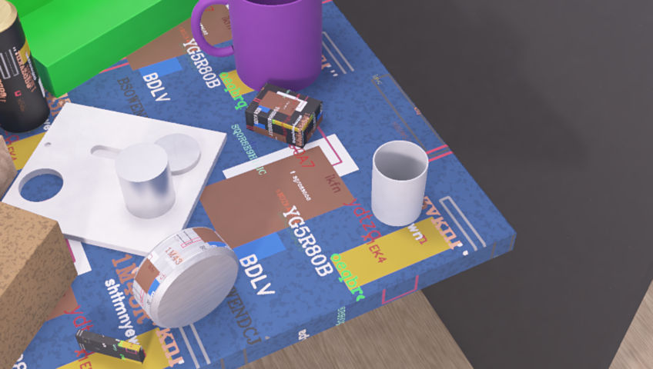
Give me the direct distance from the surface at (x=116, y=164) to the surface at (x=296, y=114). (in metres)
around 0.18 meters

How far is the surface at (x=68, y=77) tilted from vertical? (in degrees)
around 0°

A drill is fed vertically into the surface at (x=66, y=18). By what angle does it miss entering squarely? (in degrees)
around 0°

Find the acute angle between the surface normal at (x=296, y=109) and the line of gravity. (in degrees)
around 0°

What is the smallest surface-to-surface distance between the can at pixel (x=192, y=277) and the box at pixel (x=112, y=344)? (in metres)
around 0.02 meters

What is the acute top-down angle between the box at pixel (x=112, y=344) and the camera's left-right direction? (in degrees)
around 16°

